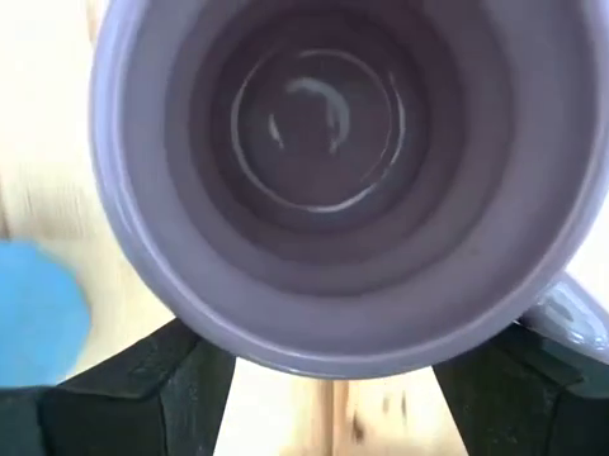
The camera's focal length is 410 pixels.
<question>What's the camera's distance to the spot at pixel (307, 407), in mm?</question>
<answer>Around 197 millimeters</answer>
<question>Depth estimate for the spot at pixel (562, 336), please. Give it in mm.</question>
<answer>Around 80 millimeters</answer>
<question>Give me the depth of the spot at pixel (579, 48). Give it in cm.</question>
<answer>Around 6.6 centimeters</answer>
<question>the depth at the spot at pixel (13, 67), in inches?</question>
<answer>Around 5.9 inches</answer>
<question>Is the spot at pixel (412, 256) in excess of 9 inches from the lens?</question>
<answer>No</answer>
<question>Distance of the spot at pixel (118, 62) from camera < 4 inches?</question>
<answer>Yes</answer>
